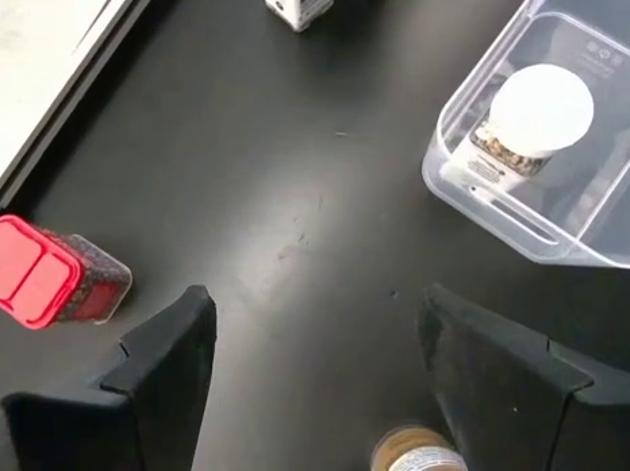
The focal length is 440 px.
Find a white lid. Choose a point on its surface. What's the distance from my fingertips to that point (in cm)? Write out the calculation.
Where the fingertips would meet: at (314, 309), depth ≈ 11.0 cm
White lid: at (542, 108), depth ≈ 21.9 cm
Ahead = object depth - fingertip depth = 21.9 - 11.0 = 10.9 cm
Right of the fingertips ≈ 12.6 cm
Down from the fingertips ≈ -8.2 cm
Distance = sqrt(ahead^2 + right^2 + down^2) = sqrt(10.9^2 + 12.6^2 + (-8.2)^2) = 18.6 cm
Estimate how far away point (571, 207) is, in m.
0.322
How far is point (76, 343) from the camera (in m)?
0.342
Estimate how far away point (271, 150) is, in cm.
35.5
